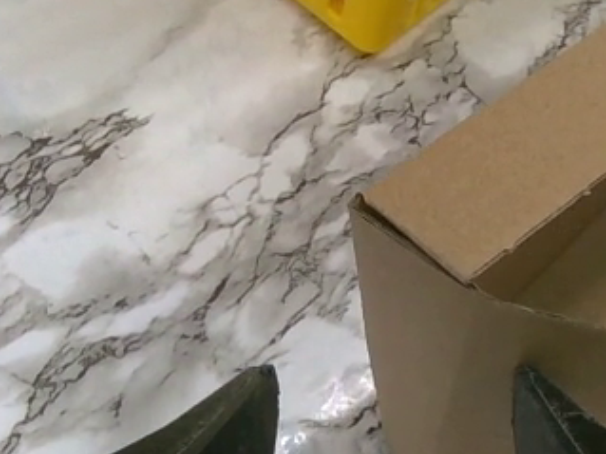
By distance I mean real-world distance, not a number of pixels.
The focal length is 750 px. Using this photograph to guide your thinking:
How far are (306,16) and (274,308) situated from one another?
5.56 inches

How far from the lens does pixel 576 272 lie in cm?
28.3

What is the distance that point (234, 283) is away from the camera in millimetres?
274

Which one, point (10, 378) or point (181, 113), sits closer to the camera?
point (10, 378)

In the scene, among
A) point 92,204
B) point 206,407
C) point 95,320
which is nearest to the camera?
point 206,407

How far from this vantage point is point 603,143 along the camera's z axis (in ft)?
0.47

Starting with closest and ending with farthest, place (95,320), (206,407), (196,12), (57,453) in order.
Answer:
(206,407) < (57,453) < (95,320) < (196,12)

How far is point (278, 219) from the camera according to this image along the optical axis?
11.38 inches

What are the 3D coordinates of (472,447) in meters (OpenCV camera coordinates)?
(0.043, 0.056, 0.183)

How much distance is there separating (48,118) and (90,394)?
0.11 m

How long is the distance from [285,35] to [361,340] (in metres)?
0.14

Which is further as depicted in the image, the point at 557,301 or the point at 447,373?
the point at 557,301

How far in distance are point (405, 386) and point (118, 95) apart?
18.0cm

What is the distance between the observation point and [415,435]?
20.3 cm

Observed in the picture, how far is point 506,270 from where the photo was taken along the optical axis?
10.65 inches

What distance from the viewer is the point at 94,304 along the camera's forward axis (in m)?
0.27

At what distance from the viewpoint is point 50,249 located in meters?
0.27

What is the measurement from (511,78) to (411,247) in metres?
0.22

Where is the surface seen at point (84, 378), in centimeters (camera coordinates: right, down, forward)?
(-7.0, 5.0, 25.2)

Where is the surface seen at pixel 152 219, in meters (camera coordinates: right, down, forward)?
(-0.053, -0.002, 0.283)

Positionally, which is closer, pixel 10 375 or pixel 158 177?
pixel 10 375

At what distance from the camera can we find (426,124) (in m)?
0.32

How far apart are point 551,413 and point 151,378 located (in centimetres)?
17.1
